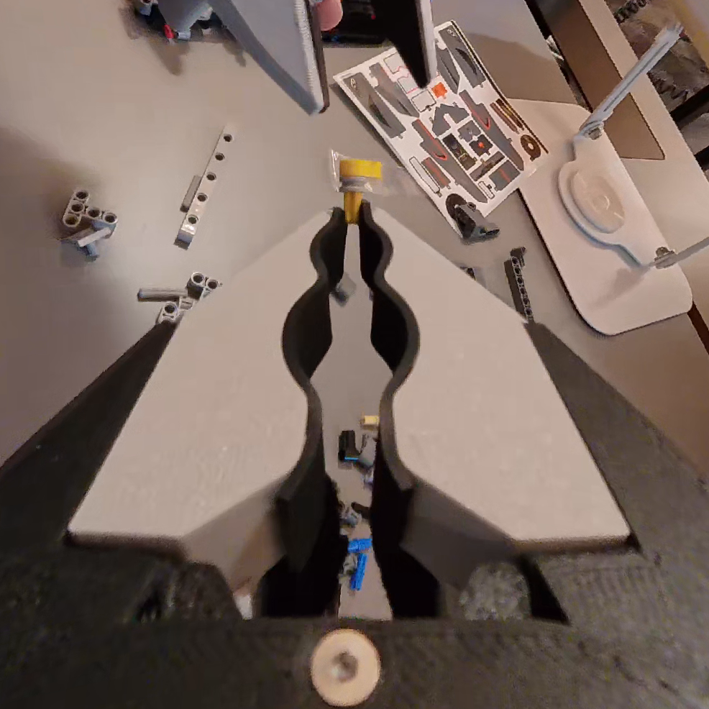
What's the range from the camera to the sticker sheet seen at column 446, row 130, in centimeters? approx. 44.0 centimeters
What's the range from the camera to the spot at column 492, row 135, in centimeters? approx. 46.4 centimeters
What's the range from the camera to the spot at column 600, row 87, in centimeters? approx. 59.6 centimeters
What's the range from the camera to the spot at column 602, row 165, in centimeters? approx. 52.8 centimeters
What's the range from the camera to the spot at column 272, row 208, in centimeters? approx. 34.1 centimeters
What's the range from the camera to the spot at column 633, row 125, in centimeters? approx. 59.9 centimeters
